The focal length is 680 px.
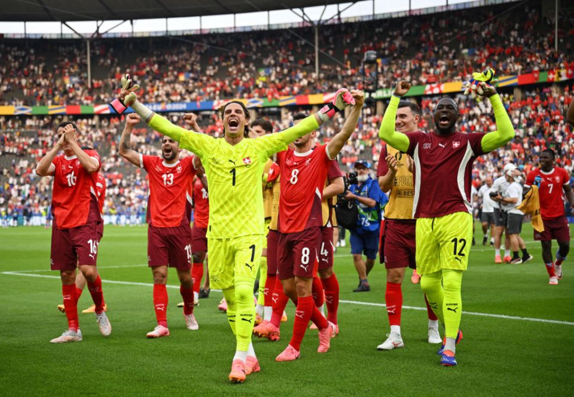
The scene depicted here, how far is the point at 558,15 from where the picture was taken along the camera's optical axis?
1630 inches

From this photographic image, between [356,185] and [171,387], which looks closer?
[171,387]

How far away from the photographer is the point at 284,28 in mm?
53750

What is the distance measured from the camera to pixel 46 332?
8016mm

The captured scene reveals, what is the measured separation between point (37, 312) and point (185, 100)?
45.3m

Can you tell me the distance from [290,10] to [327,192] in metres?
45.0

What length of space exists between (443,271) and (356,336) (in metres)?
1.74

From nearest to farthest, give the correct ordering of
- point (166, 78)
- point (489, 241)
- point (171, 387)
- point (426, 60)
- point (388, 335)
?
1. point (171, 387)
2. point (388, 335)
3. point (489, 241)
4. point (426, 60)
5. point (166, 78)

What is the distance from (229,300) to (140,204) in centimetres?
4312

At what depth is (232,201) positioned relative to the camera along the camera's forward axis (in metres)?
6.05

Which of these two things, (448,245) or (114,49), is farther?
(114,49)

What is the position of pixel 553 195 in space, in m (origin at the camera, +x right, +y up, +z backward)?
(4.95, 0.06, -12.67)

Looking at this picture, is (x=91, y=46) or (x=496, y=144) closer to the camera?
(x=496, y=144)

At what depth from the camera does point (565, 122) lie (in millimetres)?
36281

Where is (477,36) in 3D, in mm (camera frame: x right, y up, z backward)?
(12706, 10831, -45500)

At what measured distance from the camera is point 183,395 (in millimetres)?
5086

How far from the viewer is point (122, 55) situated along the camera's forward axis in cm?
5828

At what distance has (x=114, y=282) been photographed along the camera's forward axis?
44.4 feet

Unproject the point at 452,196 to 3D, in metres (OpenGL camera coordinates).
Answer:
(1.53, 0.02, -6.32)

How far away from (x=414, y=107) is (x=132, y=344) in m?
4.01

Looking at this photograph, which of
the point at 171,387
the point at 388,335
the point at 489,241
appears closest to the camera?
the point at 171,387

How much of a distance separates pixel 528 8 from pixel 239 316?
43.6 m

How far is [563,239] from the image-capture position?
1264cm
